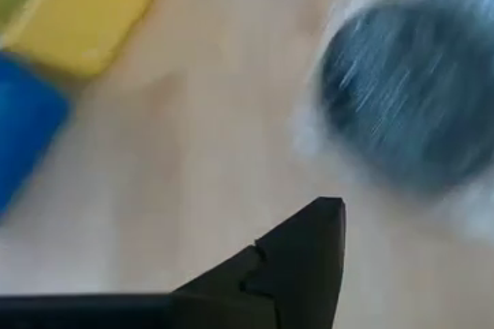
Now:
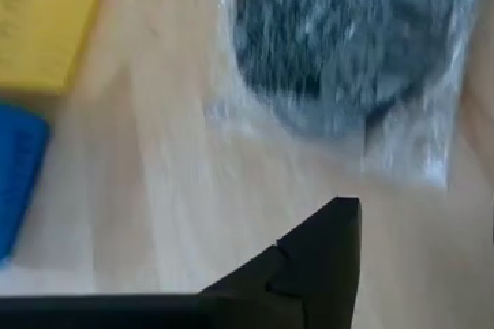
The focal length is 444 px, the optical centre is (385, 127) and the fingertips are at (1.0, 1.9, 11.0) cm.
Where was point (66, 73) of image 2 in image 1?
[102, 61]
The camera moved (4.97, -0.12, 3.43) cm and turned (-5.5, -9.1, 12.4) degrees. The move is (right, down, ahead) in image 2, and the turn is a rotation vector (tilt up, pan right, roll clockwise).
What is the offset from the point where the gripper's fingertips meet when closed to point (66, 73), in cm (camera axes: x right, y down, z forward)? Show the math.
Same point in image 1: (102, 61)
Lens distortion: small
Without the rotation = (102, 61) rotated by (5.5, 9.1, -12.4) degrees = (179, 75)
Disparity in x = 179 - 66 = 113 px
Pixels from centre = 179 - 385 = -206 px
Depth = (focal length × move right - pixels from centre × move ahead) / disparity = (444 × 4.97 - (-206) × 3.43) / 113 = (2206.68 - (-706.58)) / 113 = 2913.26 / 113 = 25.8 cm
Right of the camera ≈ -18.8 cm
Down from the camera ≈ -3.2 cm
From the fingertips = (right, down, depth) - fingertips = (-18.8, -3.2, 25.8) - (1.0, 1.9, 11.0) = (-19.8, -5.1, 14.8) cm
Is that point where the fingertips would close? no
